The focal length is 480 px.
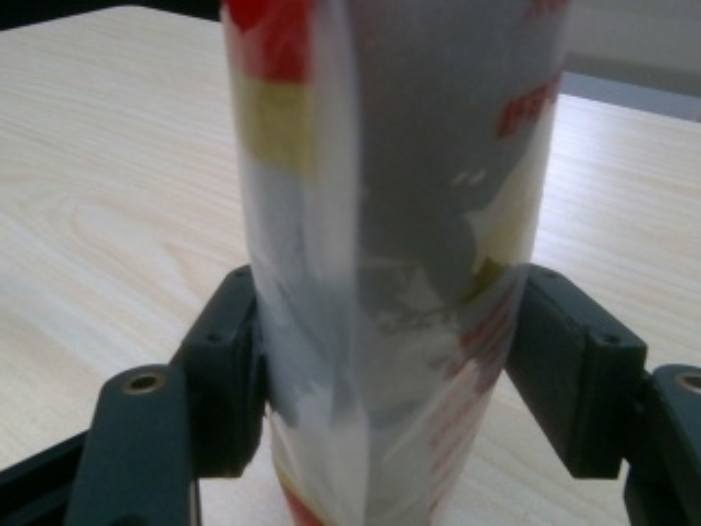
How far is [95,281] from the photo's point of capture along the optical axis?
0.22 m

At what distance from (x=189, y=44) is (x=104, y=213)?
0.31 meters

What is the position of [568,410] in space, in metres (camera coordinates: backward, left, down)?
(-0.075, -0.034, 0.023)

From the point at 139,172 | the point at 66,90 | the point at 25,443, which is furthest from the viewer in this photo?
the point at 66,90

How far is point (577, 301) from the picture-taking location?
8.2 cm

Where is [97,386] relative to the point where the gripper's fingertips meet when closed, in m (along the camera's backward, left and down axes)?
(-0.067, 0.104, 0.041)

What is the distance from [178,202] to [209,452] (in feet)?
0.74

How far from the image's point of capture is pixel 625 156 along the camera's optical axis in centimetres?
33.1

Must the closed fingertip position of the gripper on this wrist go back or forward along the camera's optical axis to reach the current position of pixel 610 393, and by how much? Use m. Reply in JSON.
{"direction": "back", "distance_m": 0.042}

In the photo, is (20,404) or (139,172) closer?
(20,404)

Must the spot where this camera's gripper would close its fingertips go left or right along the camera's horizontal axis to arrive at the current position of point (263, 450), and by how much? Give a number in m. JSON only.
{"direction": "left", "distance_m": 0.037}

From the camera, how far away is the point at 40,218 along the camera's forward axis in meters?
0.26

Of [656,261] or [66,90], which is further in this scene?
[66,90]

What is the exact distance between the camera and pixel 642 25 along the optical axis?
0.88 meters

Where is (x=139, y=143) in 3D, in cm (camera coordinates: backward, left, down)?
(-32.7, 14.6, -8.3)

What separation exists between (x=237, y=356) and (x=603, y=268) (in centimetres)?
22.3

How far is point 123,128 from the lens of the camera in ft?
1.14

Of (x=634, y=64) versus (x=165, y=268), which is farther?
(x=634, y=64)

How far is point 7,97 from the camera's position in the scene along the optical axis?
0.38 metres

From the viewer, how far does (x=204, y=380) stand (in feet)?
0.23

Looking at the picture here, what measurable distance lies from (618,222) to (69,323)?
28.7 centimetres

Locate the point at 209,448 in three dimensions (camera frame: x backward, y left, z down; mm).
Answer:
(-72, 21, 28)

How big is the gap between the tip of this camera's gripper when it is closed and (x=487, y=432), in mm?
89

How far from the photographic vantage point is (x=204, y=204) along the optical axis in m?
0.27

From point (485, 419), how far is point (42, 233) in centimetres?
23.7

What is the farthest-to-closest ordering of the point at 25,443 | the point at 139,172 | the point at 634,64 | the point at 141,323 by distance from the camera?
1. the point at 634,64
2. the point at 139,172
3. the point at 141,323
4. the point at 25,443

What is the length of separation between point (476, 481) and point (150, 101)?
363 mm
